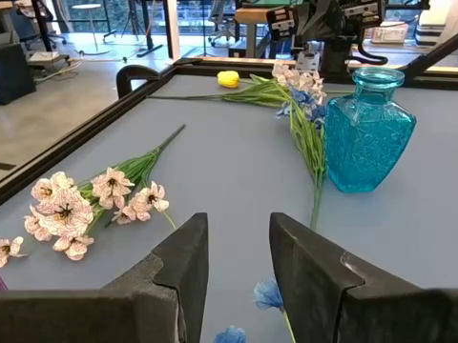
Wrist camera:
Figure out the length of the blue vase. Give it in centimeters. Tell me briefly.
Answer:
Best guess, 13.3 cm.
